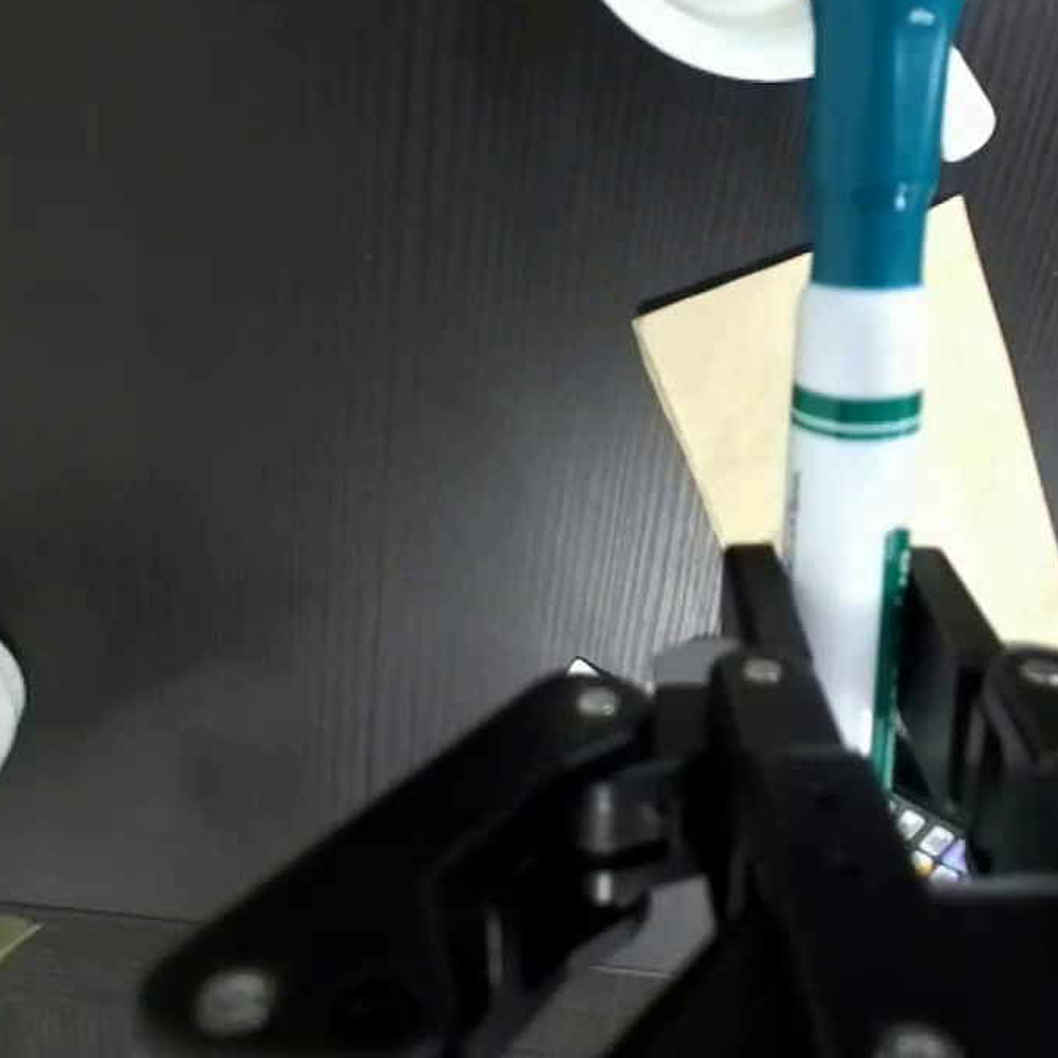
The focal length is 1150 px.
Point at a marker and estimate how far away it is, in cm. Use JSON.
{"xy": [882, 16], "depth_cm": 12.8}
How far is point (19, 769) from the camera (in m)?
0.454
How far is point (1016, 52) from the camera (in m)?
0.333
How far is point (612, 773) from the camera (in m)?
0.114
